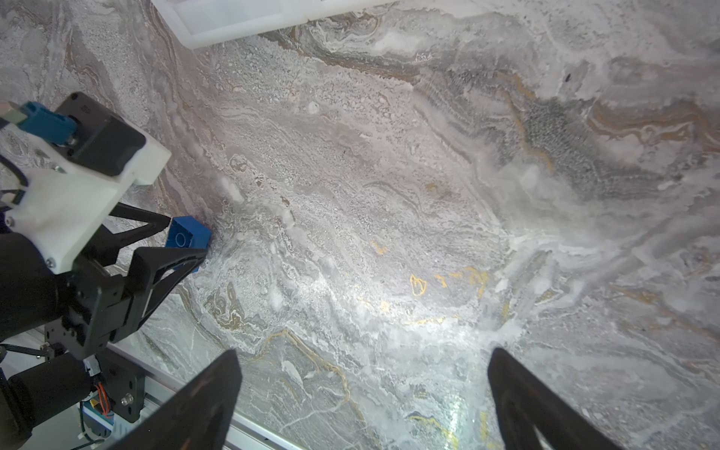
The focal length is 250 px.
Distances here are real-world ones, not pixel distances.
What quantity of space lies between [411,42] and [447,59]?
0.03m

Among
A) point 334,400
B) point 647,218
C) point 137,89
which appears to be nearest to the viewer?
point 647,218

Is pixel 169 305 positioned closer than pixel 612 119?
No

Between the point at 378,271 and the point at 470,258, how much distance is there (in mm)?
73

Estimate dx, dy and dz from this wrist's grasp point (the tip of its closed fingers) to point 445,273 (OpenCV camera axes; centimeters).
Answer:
(6.6, -1.1, 10.4)

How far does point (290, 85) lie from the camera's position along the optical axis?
225mm

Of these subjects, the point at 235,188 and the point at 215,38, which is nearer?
the point at 215,38

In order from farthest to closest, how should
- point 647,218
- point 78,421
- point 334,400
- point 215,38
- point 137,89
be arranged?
point 78,421 > point 137,89 > point 334,400 > point 215,38 > point 647,218

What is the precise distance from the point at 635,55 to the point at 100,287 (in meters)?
0.35

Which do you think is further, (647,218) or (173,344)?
(173,344)

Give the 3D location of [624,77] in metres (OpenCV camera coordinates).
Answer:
(0.161, -0.082, 0.155)

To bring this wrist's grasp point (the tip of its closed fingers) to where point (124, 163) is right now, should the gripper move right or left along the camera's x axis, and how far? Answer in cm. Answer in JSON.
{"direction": "left", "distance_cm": 14.5}

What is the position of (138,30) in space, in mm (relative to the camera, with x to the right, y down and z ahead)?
(-244, -192, 275)

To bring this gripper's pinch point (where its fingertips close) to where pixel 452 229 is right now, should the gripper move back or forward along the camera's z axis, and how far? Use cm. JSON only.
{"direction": "forward", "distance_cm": 10.0}

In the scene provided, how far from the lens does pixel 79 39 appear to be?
305 millimetres

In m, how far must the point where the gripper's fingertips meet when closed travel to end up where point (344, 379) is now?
0.17

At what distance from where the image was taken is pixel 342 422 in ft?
0.79

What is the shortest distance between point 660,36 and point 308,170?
0.24 metres

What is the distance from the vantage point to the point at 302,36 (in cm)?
21.8

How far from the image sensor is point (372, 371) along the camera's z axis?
0.740 feet

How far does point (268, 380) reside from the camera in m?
0.26

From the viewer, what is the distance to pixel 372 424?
23.0 centimetres

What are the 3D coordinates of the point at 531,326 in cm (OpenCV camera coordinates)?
(12.3, 7.3, 18.3)

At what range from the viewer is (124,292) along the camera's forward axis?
0.17 m

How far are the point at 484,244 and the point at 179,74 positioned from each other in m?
0.33

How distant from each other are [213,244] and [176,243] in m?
0.03

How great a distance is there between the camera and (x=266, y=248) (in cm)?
24.9
